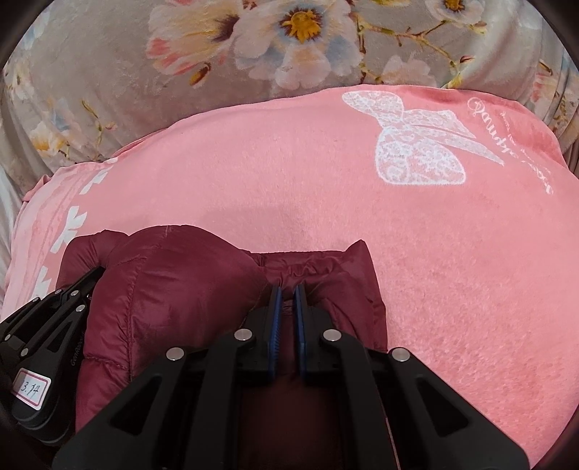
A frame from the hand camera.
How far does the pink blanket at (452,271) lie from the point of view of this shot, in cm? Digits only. 12.2
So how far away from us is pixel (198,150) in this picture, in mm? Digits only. 273
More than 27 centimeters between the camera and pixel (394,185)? no
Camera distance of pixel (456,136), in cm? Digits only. 23.7
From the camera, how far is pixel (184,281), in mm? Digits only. 102
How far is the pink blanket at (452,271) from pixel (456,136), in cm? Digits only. 24.7
